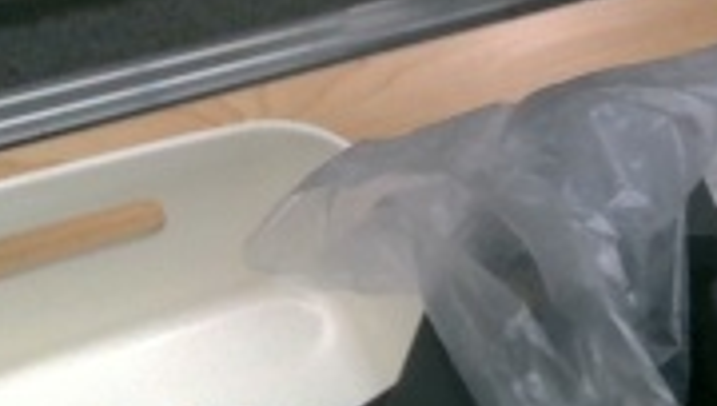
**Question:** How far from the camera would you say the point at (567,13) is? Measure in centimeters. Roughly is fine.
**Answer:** Estimated at 50 cm.

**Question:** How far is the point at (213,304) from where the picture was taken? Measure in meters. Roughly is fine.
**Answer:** 0.35 m or so.

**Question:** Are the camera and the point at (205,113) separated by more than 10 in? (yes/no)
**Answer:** yes

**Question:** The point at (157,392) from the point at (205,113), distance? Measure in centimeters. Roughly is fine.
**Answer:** That's roughly 16 cm.

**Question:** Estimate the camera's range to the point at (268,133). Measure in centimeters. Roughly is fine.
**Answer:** About 29 cm from the camera.

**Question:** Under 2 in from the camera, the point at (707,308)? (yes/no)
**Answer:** no

